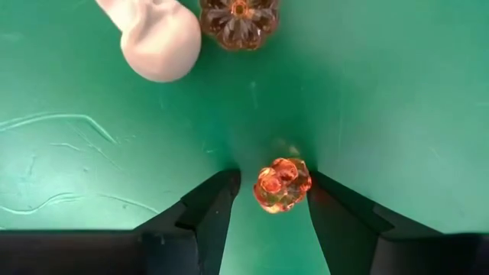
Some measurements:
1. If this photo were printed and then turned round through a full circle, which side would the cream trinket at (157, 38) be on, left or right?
Left
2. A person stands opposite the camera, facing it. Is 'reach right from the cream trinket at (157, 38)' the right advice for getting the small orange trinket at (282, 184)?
No
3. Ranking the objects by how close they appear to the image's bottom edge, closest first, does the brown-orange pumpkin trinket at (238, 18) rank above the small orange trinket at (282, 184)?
No
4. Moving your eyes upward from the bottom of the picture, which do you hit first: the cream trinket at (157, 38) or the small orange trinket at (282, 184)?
The small orange trinket
